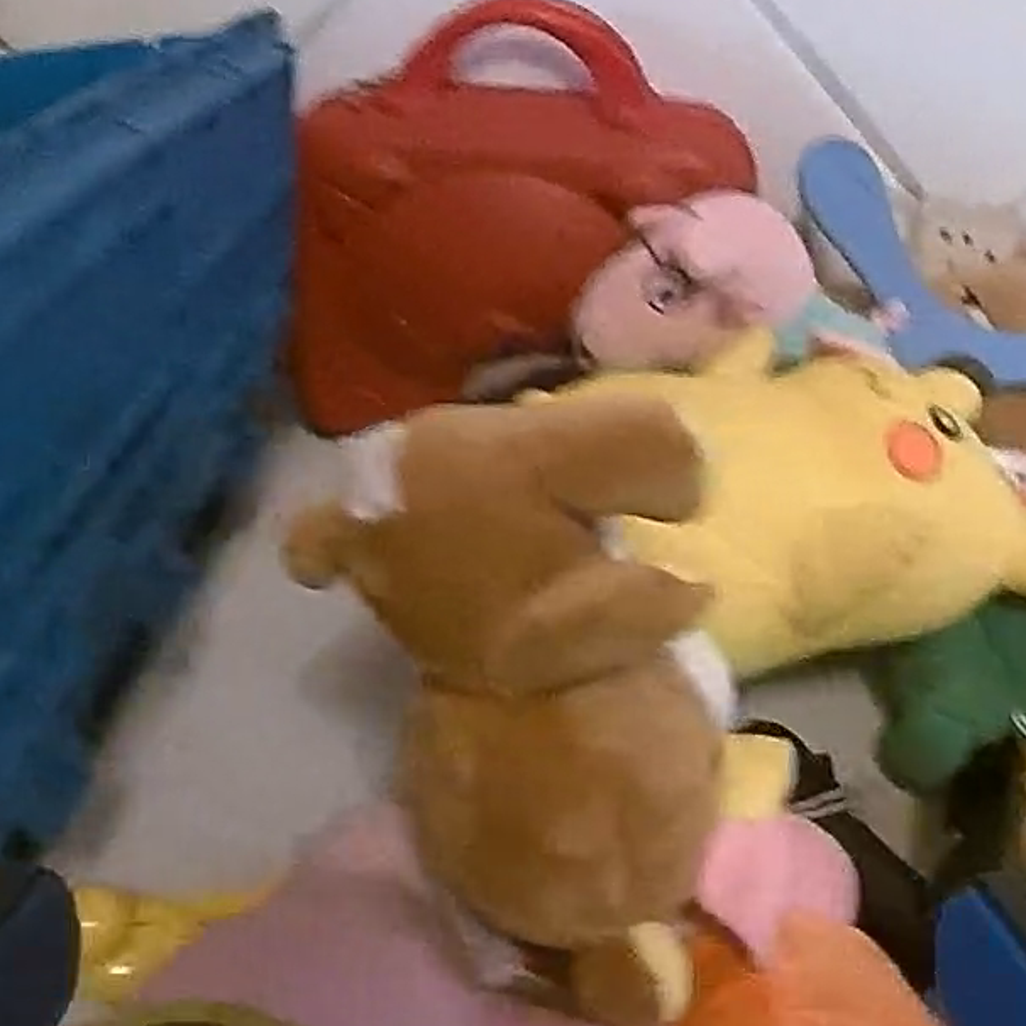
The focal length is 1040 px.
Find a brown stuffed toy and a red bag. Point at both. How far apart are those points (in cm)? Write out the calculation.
Brown stuffed toy: at (562, 747), depth ≈ 28.3 cm
Red bag: at (459, 212), depth ≈ 57.5 cm
Gap in the image plane ≈ 25.9 cm
Depth gap = 57.5 - 28.3 = 29.2 cm
Total distance = sqrt(gap in the image plane^2 + depth gap^2) = sqrt(25.9^2 + 29.2^2) = 39.0 cm
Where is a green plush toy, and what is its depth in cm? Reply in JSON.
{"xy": [1023, 662], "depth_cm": 44.3}
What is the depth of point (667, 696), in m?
0.30
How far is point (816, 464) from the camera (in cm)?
40.5
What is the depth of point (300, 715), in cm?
52.0
